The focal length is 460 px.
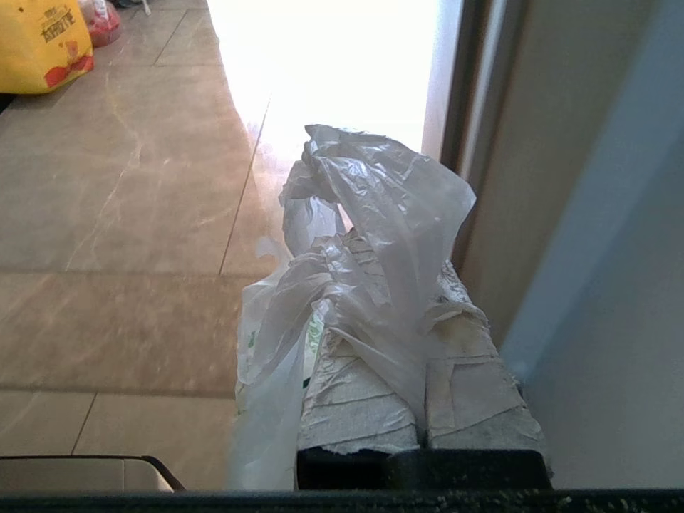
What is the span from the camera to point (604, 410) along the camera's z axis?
44.4 centimetres

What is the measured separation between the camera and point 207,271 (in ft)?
3.05

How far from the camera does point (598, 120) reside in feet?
1.06

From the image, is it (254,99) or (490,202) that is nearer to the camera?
(490,202)

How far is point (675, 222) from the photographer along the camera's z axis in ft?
1.10

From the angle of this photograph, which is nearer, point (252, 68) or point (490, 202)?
point (490, 202)

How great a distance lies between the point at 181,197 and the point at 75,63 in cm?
69.6

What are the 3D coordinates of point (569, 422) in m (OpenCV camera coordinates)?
(0.261, 0.191, 0.520)

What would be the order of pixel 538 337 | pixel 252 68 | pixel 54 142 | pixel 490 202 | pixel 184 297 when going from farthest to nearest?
1. pixel 252 68
2. pixel 54 142
3. pixel 184 297
4. pixel 538 337
5. pixel 490 202

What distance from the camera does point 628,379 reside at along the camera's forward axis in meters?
0.40

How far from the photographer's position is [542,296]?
0.50 m

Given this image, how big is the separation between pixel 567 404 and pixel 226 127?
1.05 meters

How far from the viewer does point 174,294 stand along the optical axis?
0.90 m

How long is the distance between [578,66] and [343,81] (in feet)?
3.79

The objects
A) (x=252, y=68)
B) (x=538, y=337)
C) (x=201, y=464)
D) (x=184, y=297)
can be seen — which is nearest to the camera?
(x=538, y=337)

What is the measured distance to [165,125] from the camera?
1.26 metres

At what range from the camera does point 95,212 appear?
1055 mm

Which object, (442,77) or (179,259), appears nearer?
(442,77)

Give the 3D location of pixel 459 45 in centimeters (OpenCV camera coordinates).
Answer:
(9.2, -16.7, 36.0)

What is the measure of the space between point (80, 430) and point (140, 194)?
55.4 centimetres

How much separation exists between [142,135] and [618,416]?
1.23 meters

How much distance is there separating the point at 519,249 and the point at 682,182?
0.457ft

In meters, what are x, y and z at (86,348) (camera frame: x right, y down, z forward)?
(-0.459, 0.164, 0.832)
